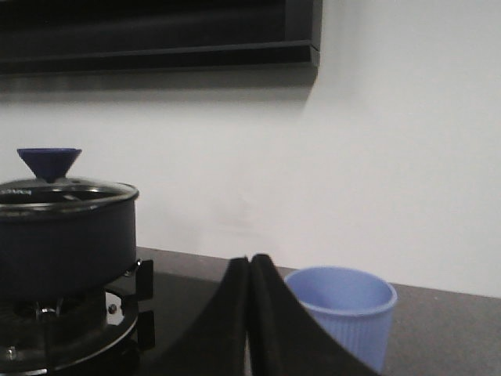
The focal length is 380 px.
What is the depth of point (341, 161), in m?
0.568
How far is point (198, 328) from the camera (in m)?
0.070
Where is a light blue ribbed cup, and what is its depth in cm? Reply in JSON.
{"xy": [350, 301], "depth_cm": 32.2}
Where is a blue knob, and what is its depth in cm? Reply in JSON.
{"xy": [49, 164], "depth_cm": 39.7}
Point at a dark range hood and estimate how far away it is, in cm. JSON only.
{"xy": [48, 35], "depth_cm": 66.9}
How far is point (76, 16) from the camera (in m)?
0.652
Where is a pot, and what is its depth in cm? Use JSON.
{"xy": [68, 227], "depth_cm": 35.2}
